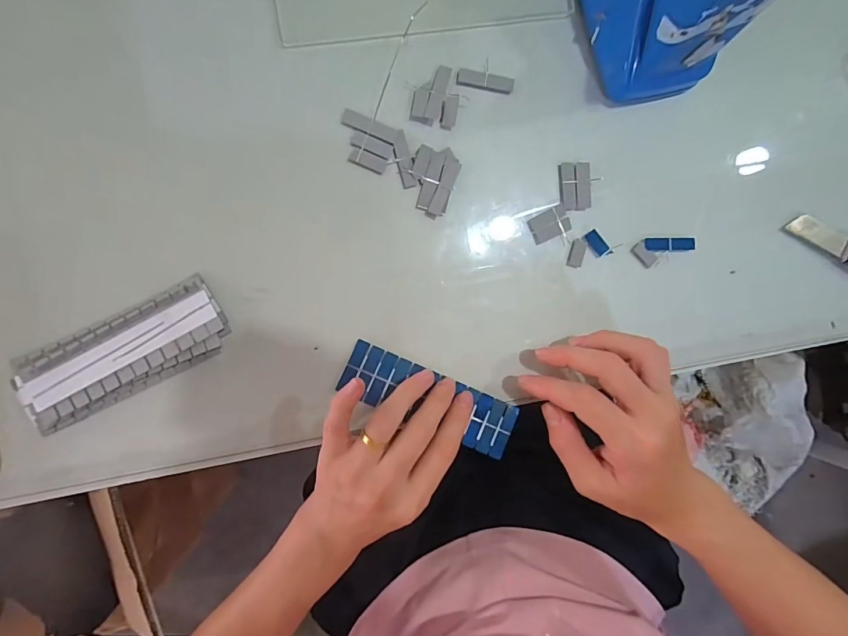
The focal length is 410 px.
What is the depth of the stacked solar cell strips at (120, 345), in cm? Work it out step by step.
Endpoints: (21, 402), (220, 308)
Actual span ≈ 14.4 cm
Apparent span = √((220 - 21)² + (402 - 308)²) = 220 px
Distance from the camera = focal length × actual span / apparent span = 410 × 14.4 / 220 = 26.8 cm
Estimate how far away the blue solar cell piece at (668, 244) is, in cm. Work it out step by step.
Endpoints: (641, 242), (695, 242)
Actual span ≈ 3.9 cm
Apparent span = 695 - 641 = 54 px
Distance from the camera = focal length × actual span / apparent span = 410 × 3.9 / 54 = 29.6 cm
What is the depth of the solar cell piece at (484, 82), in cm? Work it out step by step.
Endpoints: (456, 75), (513, 86)
Actual span ≈ 4.0 cm
Apparent span = √((513 - 456)² + (86 - 75)²) = 58 px
Distance from the camera = focal length × actual span / apparent span = 410 × 4.0 / 58 = 28.3 cm
